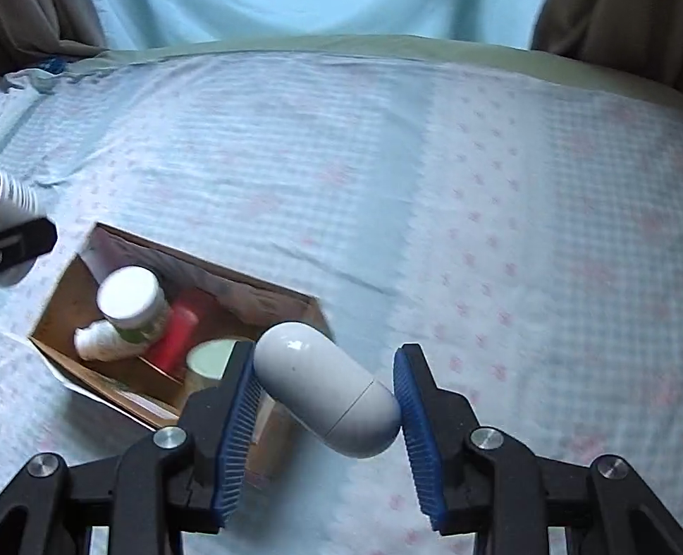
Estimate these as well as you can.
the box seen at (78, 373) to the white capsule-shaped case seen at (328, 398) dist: 37.2 cm
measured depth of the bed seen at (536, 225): 46.4 cm
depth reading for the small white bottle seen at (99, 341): 42.8 cm
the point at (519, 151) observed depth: 51.6 cm
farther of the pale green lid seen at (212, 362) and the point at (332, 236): The point at (332, 236)
